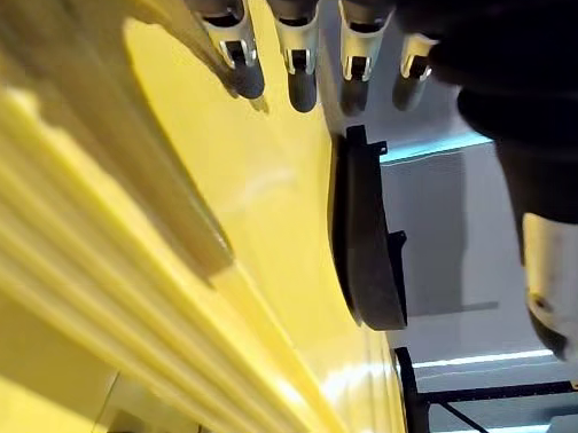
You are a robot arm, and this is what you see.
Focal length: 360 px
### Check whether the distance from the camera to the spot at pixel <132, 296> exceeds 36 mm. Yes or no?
yes

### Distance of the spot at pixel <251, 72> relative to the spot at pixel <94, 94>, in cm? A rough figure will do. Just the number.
7

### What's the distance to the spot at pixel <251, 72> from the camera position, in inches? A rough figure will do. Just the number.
5

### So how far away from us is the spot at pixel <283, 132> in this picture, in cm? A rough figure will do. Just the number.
19

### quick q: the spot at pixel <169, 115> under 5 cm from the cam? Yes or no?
no

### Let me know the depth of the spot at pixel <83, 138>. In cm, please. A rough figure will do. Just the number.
7

